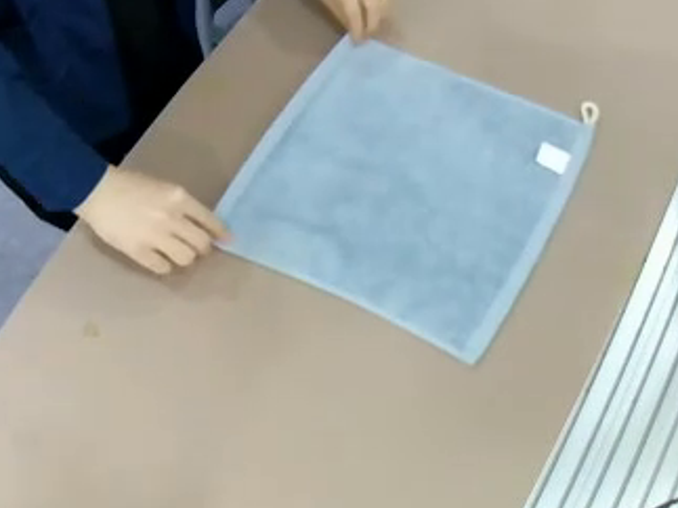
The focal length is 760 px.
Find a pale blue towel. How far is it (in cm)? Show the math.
Position in the image: (393, 192)
Edges: (274, 124), (540, 249)
Apparent size = sqrt((540 - 274)**2 + (249 - 124)**2) = 294 px
True size ~ 34.7 cm
Distance from the camera = focal length * true size / apparent size = 760 * 34.7 / 294 = 89.7 cm
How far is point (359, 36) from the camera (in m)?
0.91
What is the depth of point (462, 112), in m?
0.89
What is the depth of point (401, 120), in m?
0.89
